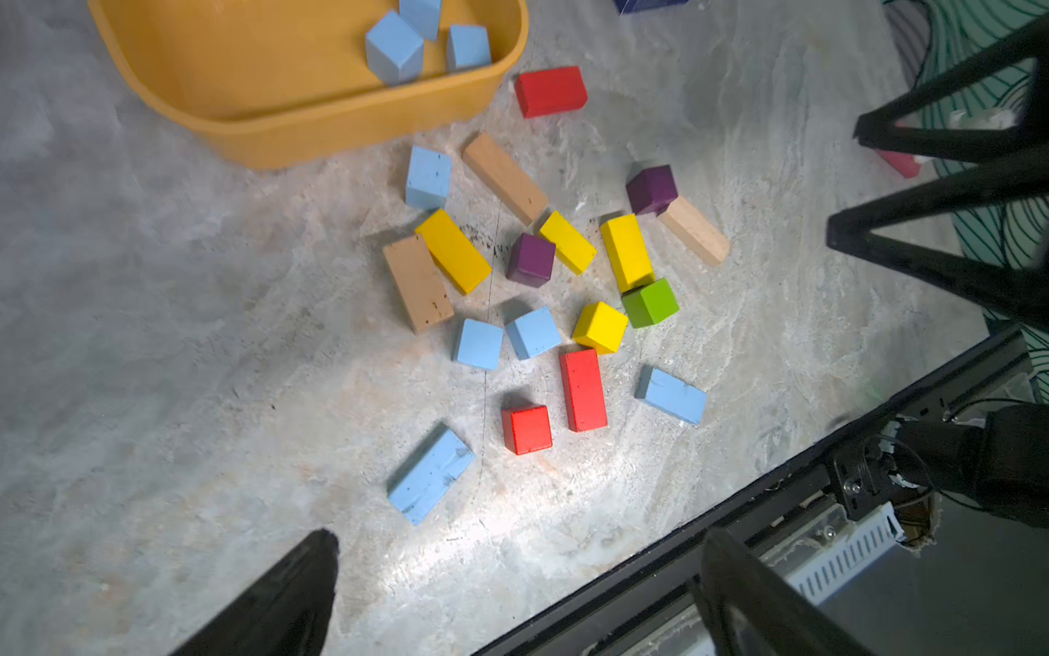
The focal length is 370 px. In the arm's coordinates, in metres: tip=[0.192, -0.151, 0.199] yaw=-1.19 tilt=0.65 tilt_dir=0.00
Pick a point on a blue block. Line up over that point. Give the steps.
Blue block: at (446, 461)
Spot straight below the gripper: (449, 439)
Offset right in the picture ≈ -0.002 m
Offset up in the picture ≈ -0.014 m
Picture right, in the arm's axes = (cos(yaw), sin(yaw)) = (cos(-1.19), sin(-1.19)) = (0.372, -0.928)
Picture up, in the arm's axes = (-sin(yaw), cos(yaw)) = (0.928, 0.372)
Move = offset right · picture right + offset up · picture up = -0.002 · (0.372, -0.928) + (-0.014) · (0.928, 0.372) = (-0.014, -0.003) m
Target = tip + move = (0.192, -0.151) + (-0.014, -0.003) = (0.178, -0.154) m
Length of the move = √((-0.014)² + (-0.003)²) = 0.014 m
Lined up already (within 0.02 m)? 0.014 < 0.02, so yes
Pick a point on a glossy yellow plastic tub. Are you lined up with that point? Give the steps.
Glossy yellow plastic tub: at (253, 71)
Spot straight below the gripper: (449, 439)
Offset right in the picture ≈ -0.144 m
Offset up in the picture ≈ 0.245 m
Picture right, in the arm's axes = (cos(yaw), sin(yaw)) = (cos(-1.19), sin(-1.19)) = (0.372, -0.928)
Picture up, in the arm's axes = (-sin(yaw), cos(yaw)) = (0.928, 0.372)
Move = offset right · picture right + offset up · picture up = -0.144 · (0.372, -0.928) + 0.245 · (0.928, 0.372) = (0.174, 0.225) m
Target = tip + move = (0.192, -0.151) + (0.174, 0.225) = (0.366, 0.074) m
Length of the move = √(0.174² + 0.225²) = 0.284 m
Lined up (within 0.02 m)? 0.284 ≥ 0.02, so no
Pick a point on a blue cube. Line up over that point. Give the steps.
Blue cube: at (395, 44)
Spot straight below the gripper: (449, 439)
Offset right in the picture ≈ -0.046 m
Offset up in the picture ≈ 0.264 m
Picture right, in the arm's axes = (cos(yaw), sin(yaw)) = (cos(-1.19), sin(-1.19)) = (0.372, -0.928)
Picture up, in the arm's axes = (-sin(yaw), cos(yaw)) = (0.928, 0.372)
Move = offset right · picture right + offset up · picture up = -0.046 · (0.372, -0.928) + 0.264 · (0.928, 0.372) = (0.228, 0.141) m
Target = tip + move = (0.192, -0.151) + (0.228, 0.141) = (0.420, -0.010) m
Length of the move = √(0.228² + 0.141²) = 0.268 m
Lined up already (within 0.02 m)? 0.268 ≥ 0.02, so no
